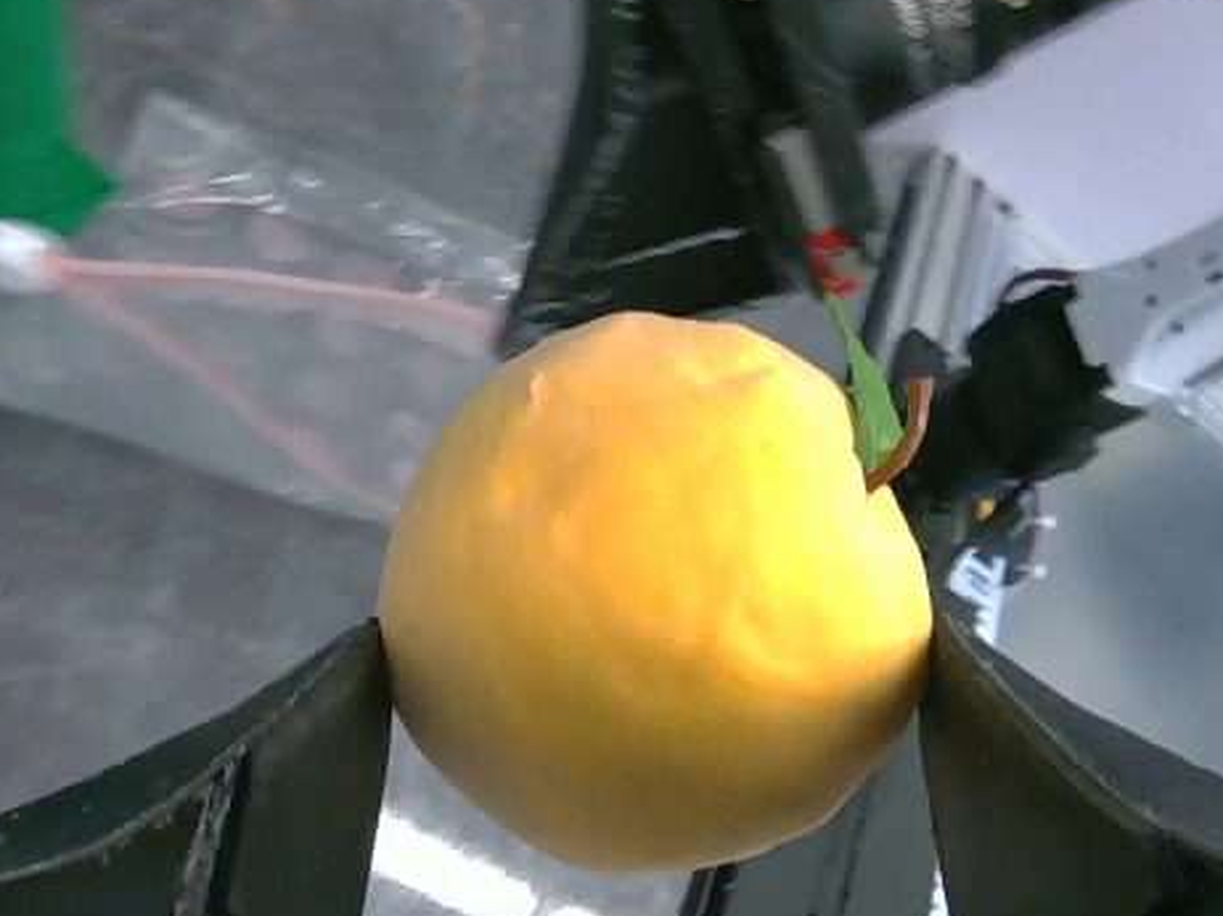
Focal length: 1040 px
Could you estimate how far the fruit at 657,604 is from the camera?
117 millimeters
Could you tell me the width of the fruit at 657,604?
66 millimeters
